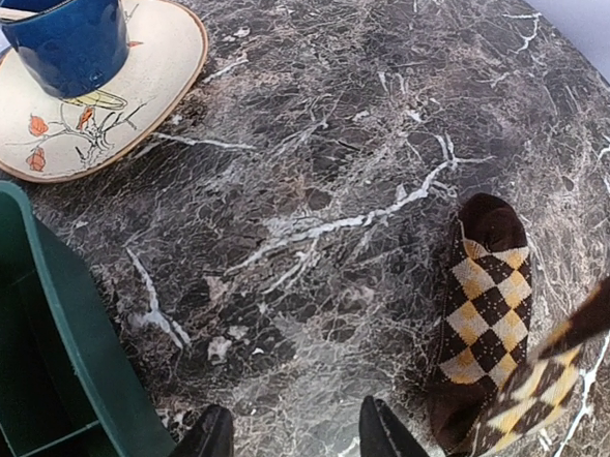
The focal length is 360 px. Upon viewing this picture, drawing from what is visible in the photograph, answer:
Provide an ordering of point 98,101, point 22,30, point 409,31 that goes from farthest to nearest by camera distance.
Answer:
point 409,31
point 98,101
point 22,30

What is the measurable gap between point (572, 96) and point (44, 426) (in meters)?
0.565

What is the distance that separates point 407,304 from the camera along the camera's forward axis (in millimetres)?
214

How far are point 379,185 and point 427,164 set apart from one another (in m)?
0.045

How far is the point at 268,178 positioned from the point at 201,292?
0.085 m

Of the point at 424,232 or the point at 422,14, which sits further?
the point at 422,14

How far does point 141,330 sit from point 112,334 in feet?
0.067

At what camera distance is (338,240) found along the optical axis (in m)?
0.222

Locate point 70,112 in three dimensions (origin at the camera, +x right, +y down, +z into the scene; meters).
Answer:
(-0.175, -0.088, 0.217)

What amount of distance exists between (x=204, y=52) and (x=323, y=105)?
9.8 centimetres

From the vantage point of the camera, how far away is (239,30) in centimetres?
27.8

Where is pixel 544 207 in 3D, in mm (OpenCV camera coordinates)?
(206, -18, 259)

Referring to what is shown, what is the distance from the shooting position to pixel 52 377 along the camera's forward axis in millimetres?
163

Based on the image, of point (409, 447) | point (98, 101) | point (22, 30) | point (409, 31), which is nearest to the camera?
point (409, 447)

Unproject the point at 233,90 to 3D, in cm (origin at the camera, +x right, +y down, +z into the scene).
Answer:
(-5.3, -10.5, 25.2)

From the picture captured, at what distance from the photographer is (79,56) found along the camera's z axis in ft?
0.613

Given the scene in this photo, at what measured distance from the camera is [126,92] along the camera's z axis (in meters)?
0.229

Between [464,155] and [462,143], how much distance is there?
12 millimetres

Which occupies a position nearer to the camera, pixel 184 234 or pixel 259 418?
pixel 259 418

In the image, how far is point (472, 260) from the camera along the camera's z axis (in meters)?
0.219

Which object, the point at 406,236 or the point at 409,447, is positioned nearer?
the point at 409,447

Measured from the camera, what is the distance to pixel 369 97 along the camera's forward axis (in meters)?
0.268

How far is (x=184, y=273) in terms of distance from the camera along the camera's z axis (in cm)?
20.2
